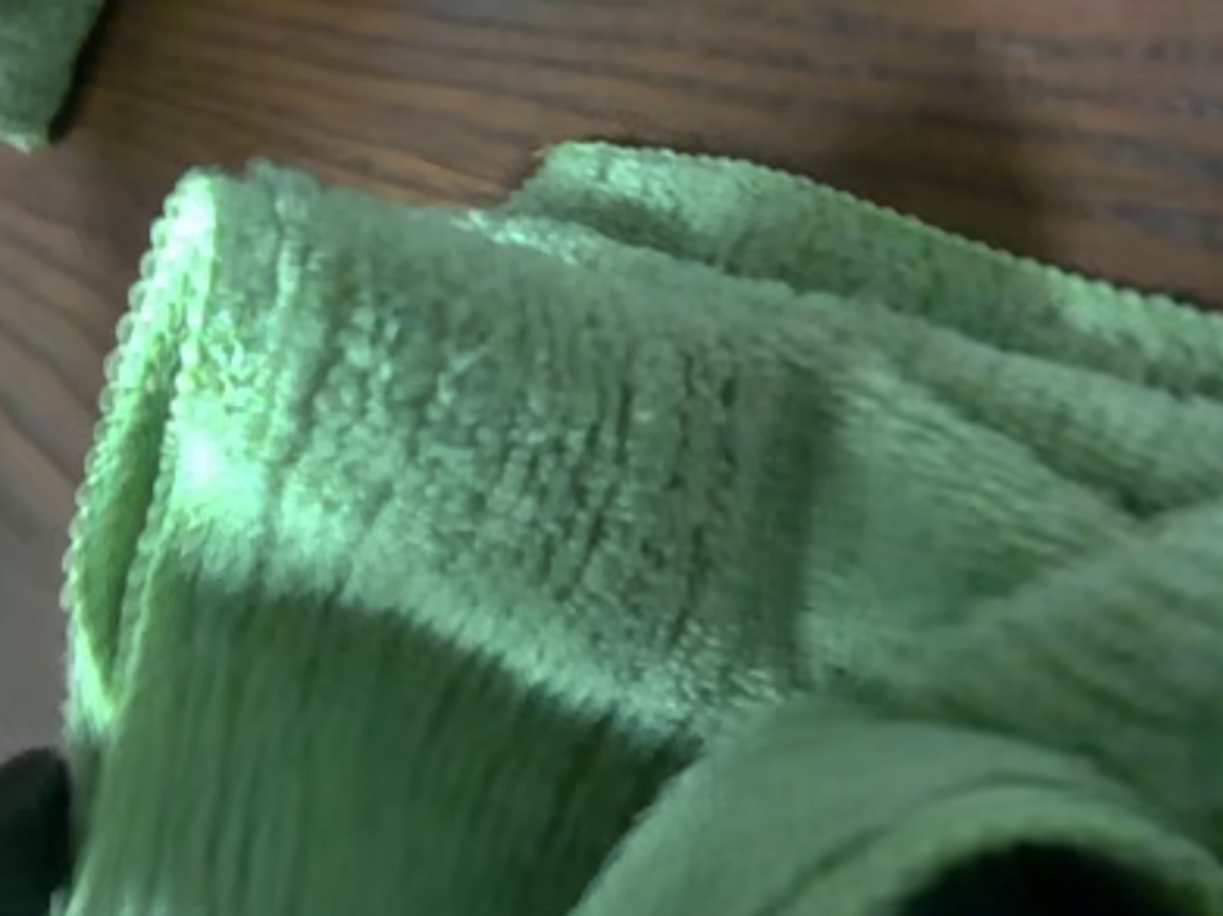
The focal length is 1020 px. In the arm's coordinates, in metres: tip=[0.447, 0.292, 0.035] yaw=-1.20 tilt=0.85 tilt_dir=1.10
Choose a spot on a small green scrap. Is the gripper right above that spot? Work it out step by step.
Small green scrap: pixel (10, 48)
Spot straight below the gripper: (487, 830)
Gap right in the image ≈ -0.151 m
Gap up in the image ≈ 0.151 m
Image right, in the arm's axes = (cos(yaw), sin(yaw)) = (cos(-1.20), sin(-1.20)) = (0.362, -0.932)
Image up, in the arm's axes = (-sin(yaw), cos(yaw)) = (0.932, 0.362)
Move = gap right · image right + gap up · image up = -0.151 · (0.362, -0.932) + 0.151 · (0.932, 0.362) = (0.086, 0.195) m
Goal = tip + move = (0.447, 0.292) + (0.086, 0.195) = (0.533, 0.487) m
Distance to move = √(0.086² + 0.195²) = 0.213 m
Lined up (within 0.02 m)? 0.213 ≥ 0.02, so no
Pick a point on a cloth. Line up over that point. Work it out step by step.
Cloth: pixel (730, 501)
Spot straight below the gripper: (487, 830)
Gap right in the image ≈ 0.022 m
Gap up in the image ≈ 0.032 m
Image right, in the arm's axes = (cos(yaw), sin(yaw)) = (cos(-1.20), sin(-1.20)) = (0.362, -0.932)
Image up, in the arm's axes = (-sin(yaw), cos(yaw)) = (0.932, 0.362)
Move = gap right · image right + gap up · image up = 0.022 · (0.362, -0.932) + 0.032 · (0.932, 0.362) = (0.038, -0.009) m
Goal = tip + move = (0.447, 0.292) + (0.038, -0.009) = (0.485, 0.283) m
Distance to move = √(0.038² + (-0.009)²) = 0.039 m
Already lined up (within 0.02 m)? 0.039 ≥ 0.02, so no
